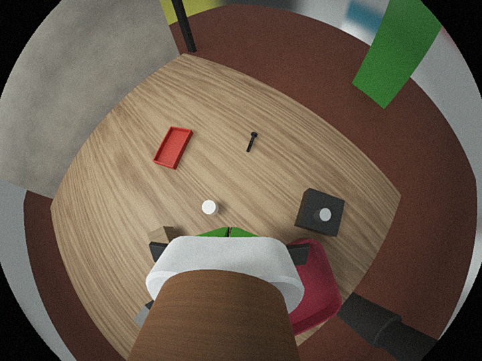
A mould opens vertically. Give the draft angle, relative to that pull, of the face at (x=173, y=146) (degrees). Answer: roughly 90°
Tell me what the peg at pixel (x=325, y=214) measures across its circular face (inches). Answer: roughly 0.6 inches
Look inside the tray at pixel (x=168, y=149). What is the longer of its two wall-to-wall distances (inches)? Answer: roughly 2.9 inches
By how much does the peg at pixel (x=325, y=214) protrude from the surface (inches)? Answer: roughly 0.8 inches
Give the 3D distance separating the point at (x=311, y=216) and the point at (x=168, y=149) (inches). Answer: roughly 10.5 inches
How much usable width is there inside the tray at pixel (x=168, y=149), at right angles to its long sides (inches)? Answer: roughly 1.8 inches
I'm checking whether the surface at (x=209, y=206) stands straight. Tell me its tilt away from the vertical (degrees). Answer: roughly 90°
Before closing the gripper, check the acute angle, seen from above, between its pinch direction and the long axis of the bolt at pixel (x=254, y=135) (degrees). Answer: roughly 70°
